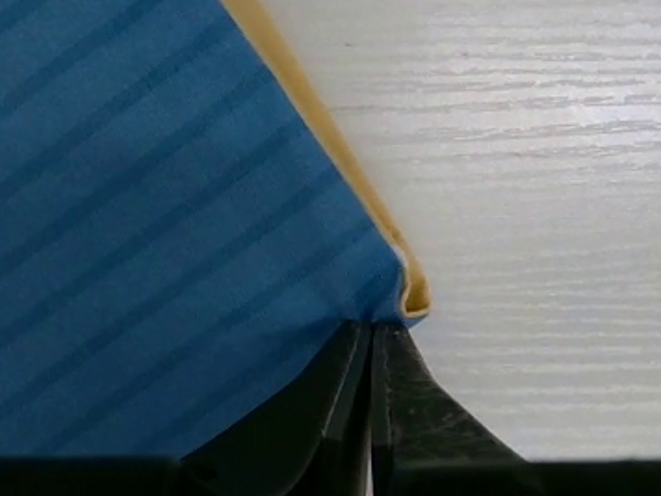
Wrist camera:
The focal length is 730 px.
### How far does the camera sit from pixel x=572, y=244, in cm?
Approx. 15.0 centimetres

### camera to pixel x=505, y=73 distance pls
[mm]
Approx. 147 millimetres

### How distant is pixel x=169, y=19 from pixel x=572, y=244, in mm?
Approx. 92 millimetres

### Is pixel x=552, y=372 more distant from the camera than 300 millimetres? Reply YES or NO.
NO

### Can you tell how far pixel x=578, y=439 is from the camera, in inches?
Approx. 6.1 inches

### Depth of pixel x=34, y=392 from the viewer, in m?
Approx. 0.145 metres

